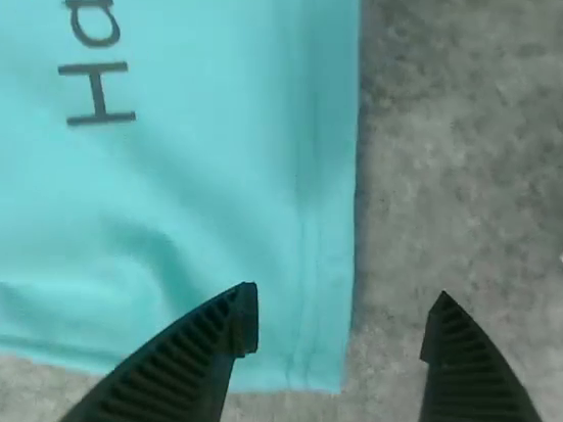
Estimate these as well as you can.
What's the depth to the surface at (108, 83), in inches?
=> 5.5 inches.
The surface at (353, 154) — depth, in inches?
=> Approximately 5.7 inches.
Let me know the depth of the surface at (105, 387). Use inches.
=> Roughly 3.4 inches.
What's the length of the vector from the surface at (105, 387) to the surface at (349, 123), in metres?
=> It comes to 0.097 metres.
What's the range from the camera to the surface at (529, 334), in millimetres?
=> 178 millimetres from the camera.
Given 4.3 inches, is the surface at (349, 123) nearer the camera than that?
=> nope
